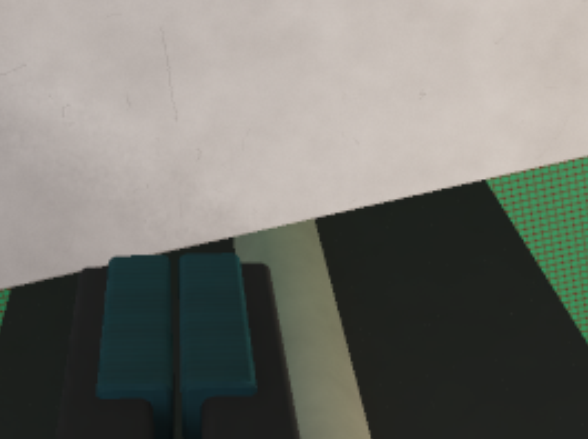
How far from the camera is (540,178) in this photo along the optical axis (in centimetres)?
151.2

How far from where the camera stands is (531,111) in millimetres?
583

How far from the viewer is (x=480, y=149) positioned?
0.590 meters

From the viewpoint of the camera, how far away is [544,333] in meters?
0.958

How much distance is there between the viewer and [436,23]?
55.6cm

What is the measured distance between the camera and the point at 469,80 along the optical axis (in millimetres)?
572

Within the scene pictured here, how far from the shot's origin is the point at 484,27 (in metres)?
0.560

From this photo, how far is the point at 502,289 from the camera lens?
102.8 centimetres
